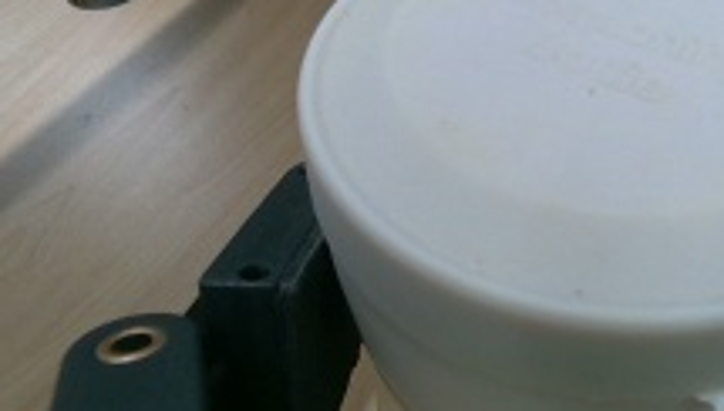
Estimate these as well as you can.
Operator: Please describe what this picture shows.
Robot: A round, white object with a smooth, flat top is seen close up beside dark gripper parts, above a light wood-grain surface.
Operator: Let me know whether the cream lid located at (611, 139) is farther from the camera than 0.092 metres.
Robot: no
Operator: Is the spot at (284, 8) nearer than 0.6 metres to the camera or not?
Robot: yes
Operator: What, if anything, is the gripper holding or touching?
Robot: Apparently a round, white object
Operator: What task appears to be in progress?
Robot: Possibly grasping or moving a round object
